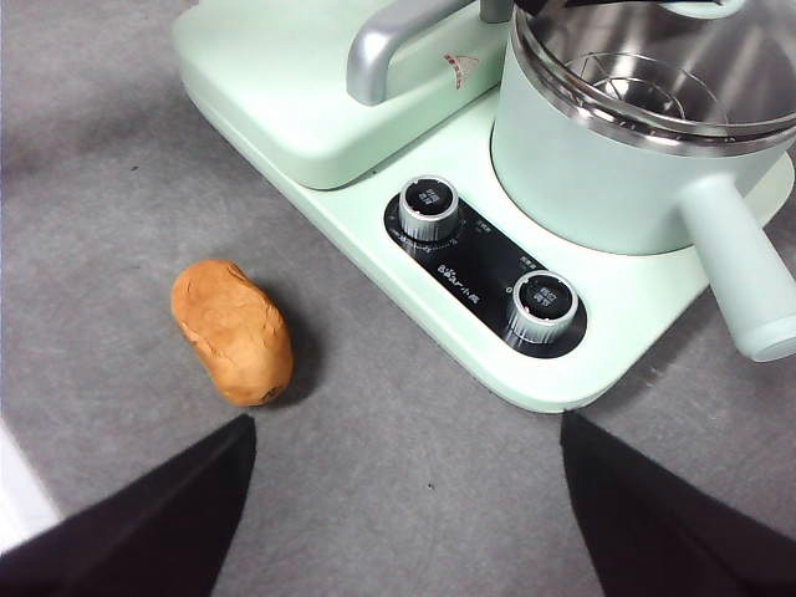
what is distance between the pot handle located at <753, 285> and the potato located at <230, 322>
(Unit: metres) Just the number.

0.251

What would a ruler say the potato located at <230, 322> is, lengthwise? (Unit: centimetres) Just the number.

9.1

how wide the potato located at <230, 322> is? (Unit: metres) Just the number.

0.047

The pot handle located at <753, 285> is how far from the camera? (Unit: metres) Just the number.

0.236

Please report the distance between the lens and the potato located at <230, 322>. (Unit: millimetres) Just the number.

305

